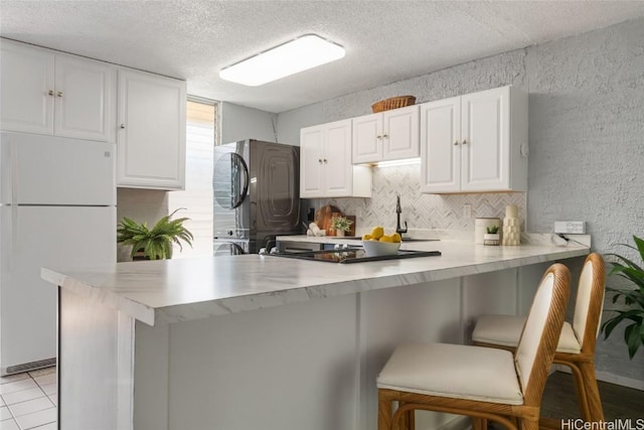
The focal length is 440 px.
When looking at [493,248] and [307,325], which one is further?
[493,248]

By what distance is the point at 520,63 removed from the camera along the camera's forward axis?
11.1 ft

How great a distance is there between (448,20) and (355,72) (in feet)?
3.69

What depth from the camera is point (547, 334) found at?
119cm

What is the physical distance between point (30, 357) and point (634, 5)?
14.7 ft

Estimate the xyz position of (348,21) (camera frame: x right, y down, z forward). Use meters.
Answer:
(0.17, -1.27, 2.89)

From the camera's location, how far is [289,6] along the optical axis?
2.70 metres

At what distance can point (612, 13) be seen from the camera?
9.12 ft

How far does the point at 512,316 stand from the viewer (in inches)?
87.0

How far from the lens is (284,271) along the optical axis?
1.46m

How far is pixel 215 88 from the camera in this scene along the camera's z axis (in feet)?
14.5

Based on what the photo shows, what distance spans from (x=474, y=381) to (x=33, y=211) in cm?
303

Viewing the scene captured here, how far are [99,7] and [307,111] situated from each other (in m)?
2.58

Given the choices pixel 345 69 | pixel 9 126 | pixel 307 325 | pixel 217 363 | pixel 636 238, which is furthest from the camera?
pixel 345 69

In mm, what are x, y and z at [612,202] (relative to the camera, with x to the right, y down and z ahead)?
(1924, -80, 2920)

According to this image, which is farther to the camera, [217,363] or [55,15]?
[55,15]

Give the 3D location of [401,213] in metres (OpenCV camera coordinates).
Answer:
(0.75, -0.01, 4.11)

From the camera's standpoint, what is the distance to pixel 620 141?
2.89 metres

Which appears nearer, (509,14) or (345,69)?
(509,14)

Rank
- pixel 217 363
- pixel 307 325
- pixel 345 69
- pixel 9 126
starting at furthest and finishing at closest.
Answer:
pixel 345 69, pixel 9 126, pixel 307 325, pixel 217 363

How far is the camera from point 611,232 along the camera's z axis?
292cm

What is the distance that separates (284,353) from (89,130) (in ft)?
10.2

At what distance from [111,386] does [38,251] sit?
2.34 meters
